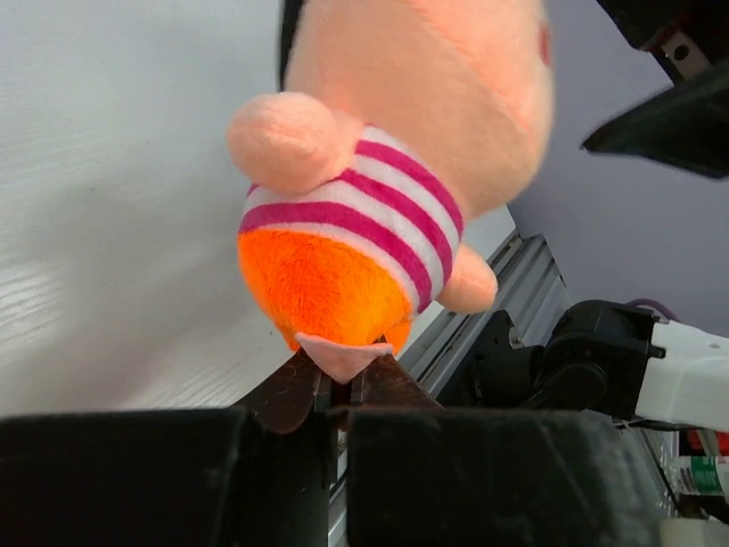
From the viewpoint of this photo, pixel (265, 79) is 0.329 meters away.
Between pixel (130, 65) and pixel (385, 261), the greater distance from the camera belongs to pixel (130, 65).
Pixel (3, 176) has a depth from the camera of 0.196 meters.
